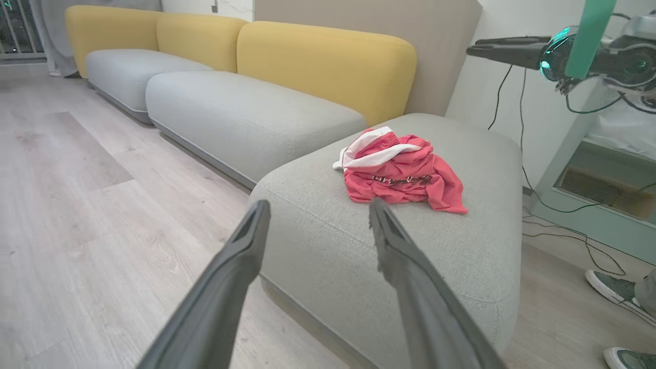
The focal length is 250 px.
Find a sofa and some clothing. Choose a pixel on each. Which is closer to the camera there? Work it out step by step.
Sofa: at (328, 66), depth ~ 132.5 cm
Clothing: at (406, 175), depth ~ 47.8 cm
Compare the depths: 47.8 < 132.5
Answer: clothing
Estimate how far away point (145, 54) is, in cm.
182.0
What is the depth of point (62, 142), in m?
1.28
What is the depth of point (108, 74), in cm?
165.1
